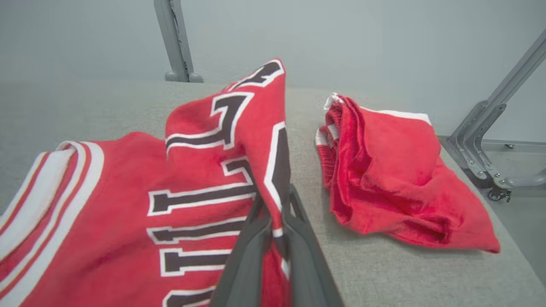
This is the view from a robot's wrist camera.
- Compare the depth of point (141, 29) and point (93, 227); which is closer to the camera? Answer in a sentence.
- Of the two, point (141, 29) and point (93, 227), the one nearest the camera is point (93, 227).
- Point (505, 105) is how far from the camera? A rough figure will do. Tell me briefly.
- The camera depth at point (505, 105) is 66 centimeters.
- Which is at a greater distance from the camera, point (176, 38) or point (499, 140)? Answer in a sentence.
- Between point (176, 38) and point (499, 140), the more distant from the lens is point (499, 140).
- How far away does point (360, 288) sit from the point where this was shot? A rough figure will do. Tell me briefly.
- Measured from the camera, point (360, 288) is 15 centimeters away.
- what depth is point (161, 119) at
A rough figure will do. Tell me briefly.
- Along the camera's viewing axis, point (161, 119) is 26 centimeters out.
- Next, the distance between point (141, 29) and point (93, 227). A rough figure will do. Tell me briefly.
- Point (141, 29) and point (93, 227) are 62 centimeters apart.
